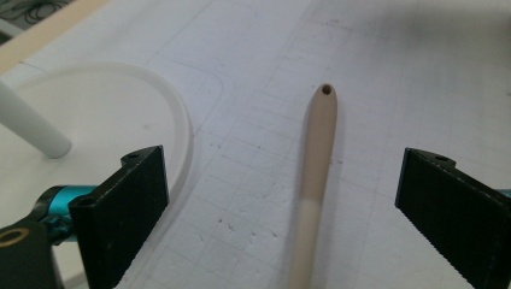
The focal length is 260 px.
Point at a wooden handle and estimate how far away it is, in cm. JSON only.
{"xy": [319, 135], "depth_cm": 20.8}
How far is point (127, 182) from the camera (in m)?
0.071
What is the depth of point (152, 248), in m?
0.173
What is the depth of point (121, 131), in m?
0.216
